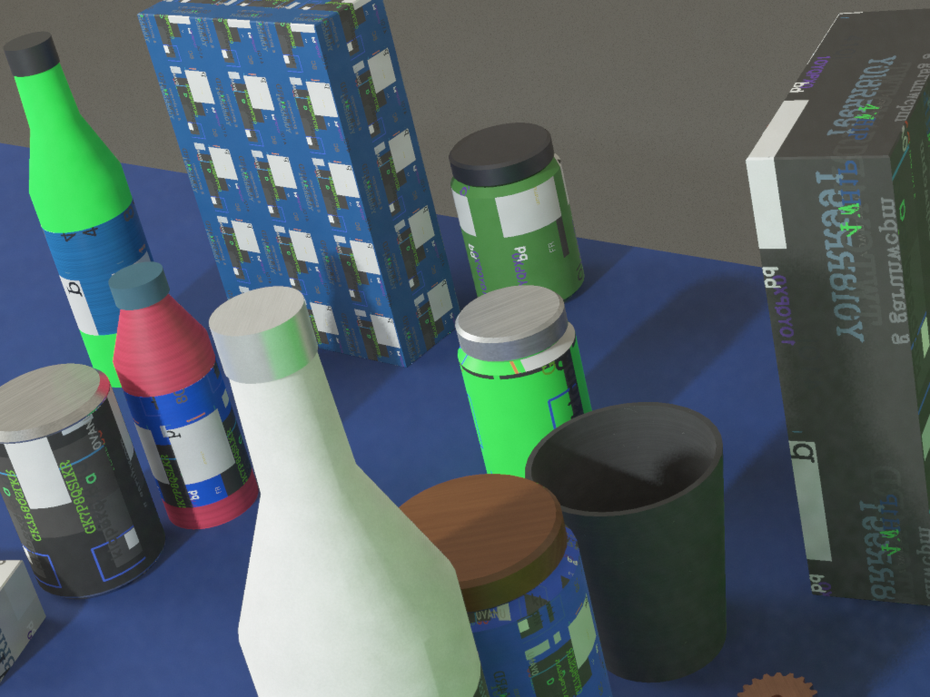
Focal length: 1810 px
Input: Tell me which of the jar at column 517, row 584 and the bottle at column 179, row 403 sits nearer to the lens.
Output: The jar.
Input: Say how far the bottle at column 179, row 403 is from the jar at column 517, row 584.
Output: Approx. 36.0 centimetres.
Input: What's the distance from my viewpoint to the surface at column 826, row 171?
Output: Approx. 73.2 centimetres.
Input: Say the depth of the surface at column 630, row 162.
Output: Approx. 324.1 centimetres.
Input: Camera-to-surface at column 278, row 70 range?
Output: Approx. 105.7 centimetres.
